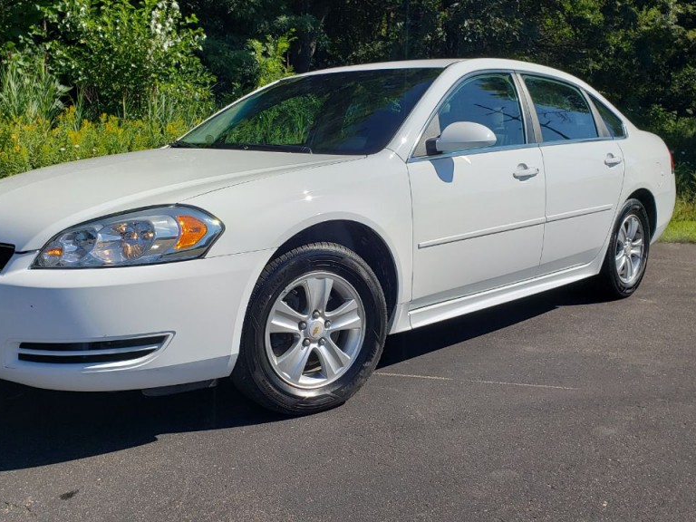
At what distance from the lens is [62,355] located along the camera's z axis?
10.6 ft

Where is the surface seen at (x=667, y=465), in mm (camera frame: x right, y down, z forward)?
(1237, 792, 3399)

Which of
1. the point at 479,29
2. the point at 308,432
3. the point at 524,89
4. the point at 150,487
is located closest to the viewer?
the point at 150,487

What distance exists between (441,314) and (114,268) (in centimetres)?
189

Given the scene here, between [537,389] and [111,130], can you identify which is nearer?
[537,389]

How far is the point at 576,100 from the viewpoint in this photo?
5.81m

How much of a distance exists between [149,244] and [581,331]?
3.10 metres

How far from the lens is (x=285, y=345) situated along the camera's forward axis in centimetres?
383

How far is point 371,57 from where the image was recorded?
1275 inches

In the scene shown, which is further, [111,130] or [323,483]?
[111,130]

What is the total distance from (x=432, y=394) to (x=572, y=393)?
68cm

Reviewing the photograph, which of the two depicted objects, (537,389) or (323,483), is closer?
(323,483)

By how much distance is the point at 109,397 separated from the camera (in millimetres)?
4027

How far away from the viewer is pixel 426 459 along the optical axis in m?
3.41

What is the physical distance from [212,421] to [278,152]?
142 centimetres

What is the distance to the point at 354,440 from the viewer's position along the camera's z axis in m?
3.58

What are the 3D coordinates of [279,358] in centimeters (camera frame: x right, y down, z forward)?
(-30, 42, 375)

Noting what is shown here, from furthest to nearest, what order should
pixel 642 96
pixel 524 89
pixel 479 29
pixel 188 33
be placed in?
pixel 642 96
pixel 479 29
pixel 188 33
pixel 524 89

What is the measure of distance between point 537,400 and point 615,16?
2726 cm

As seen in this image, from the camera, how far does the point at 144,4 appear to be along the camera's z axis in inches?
500

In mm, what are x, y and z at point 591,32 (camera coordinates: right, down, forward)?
(8085, -7613, 29076)

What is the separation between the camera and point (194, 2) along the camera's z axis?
74.7 feet

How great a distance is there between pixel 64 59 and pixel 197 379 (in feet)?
36.2
